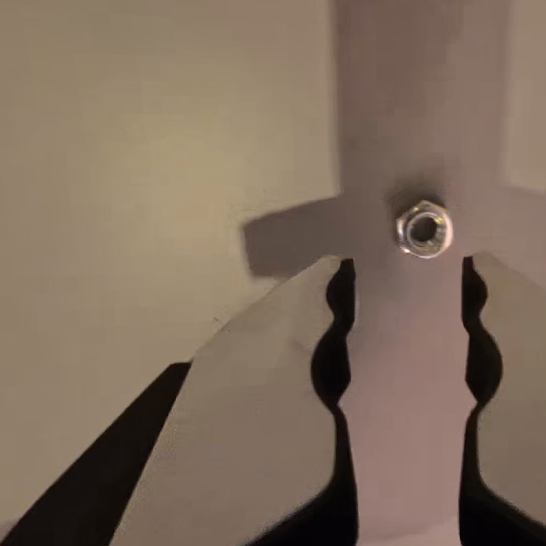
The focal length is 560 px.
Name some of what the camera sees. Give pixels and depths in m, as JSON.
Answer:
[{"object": "small silver nut", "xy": [423, 235], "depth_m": 0.167}]

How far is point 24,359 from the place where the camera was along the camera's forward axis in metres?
0.19

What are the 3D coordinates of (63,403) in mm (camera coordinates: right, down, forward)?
(-60, 40, 191)

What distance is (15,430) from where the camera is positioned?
194 mm

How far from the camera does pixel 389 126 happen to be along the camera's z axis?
0.16 metres

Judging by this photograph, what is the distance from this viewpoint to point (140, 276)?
177 mm

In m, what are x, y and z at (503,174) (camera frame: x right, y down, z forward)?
(0.071, -0.030, 0.161)

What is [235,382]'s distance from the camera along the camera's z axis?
94 millimetres

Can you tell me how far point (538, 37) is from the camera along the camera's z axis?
14.8 cm

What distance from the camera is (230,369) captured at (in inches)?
3.85

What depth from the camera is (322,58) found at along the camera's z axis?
0.508 ft
